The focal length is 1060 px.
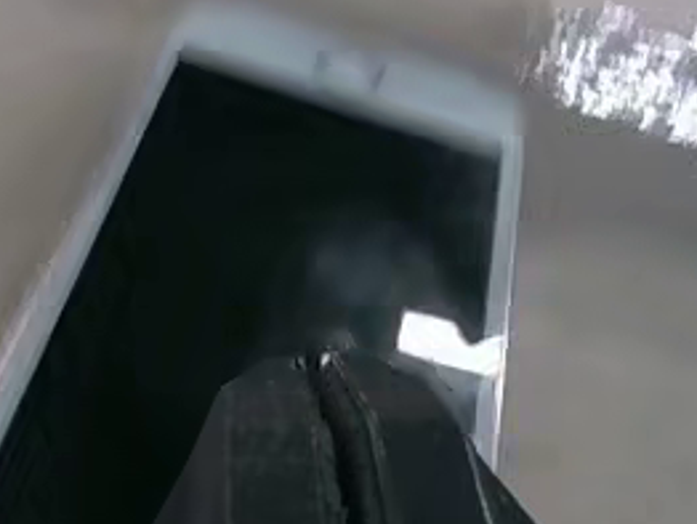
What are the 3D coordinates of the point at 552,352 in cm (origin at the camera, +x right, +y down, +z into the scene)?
(2.9, 1.3, 15.4)

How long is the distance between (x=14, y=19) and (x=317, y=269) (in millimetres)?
68

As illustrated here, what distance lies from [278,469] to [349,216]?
0.091 meters

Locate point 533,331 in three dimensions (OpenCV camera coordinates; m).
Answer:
(0.026, 0.010, 0.156)

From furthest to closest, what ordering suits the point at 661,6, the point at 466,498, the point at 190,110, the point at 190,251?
the point at 661,6 > the point at 190,110 > the point at 190,251 > the point at 466,498

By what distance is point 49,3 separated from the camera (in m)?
0.178

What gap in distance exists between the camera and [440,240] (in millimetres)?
163

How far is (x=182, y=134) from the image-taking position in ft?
0.534

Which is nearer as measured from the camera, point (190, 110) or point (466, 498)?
point (466, 498)

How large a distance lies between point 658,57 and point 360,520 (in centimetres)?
19.0

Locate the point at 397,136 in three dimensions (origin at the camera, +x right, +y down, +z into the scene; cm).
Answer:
(0.8, -2.1, 17.9)

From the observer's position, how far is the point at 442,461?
2.84 inches

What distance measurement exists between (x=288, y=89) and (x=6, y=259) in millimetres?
65

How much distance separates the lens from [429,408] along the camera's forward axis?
7.8 cm

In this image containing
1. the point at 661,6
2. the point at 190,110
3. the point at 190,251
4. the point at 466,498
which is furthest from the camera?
the point at 661,6

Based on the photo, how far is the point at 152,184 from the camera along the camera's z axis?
0.498 feet

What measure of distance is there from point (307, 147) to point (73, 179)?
0.040 meters

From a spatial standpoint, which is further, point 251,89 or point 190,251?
point 251,89

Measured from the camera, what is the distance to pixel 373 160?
0.564ft

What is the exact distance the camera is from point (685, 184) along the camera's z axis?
0.201 metres

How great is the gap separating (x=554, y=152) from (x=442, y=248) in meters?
0.043

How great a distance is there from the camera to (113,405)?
121 mm

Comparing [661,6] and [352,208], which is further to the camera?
[661,6]
